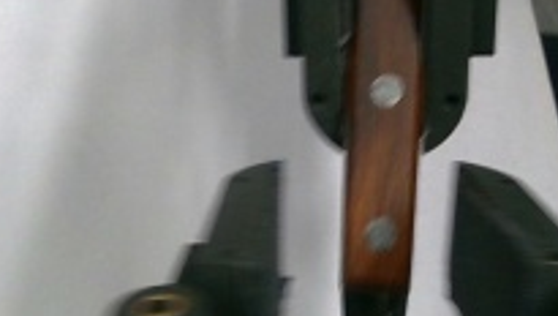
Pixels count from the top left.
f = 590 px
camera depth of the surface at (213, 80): 206 millimetres
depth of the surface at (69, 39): 217 millimetres
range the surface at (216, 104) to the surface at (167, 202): 38 millimetres
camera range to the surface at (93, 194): 189 millimetres
